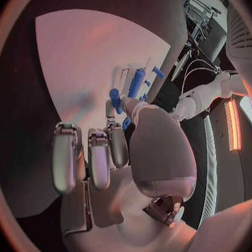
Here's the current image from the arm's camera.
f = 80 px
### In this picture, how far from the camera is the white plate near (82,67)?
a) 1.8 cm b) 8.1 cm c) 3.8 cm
b

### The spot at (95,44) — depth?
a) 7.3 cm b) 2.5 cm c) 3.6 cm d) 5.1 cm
a

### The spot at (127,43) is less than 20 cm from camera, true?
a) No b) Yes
b

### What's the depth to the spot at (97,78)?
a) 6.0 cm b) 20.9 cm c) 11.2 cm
c

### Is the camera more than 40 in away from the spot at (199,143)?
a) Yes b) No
a

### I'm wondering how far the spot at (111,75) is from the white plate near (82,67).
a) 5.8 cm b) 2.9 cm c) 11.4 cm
a

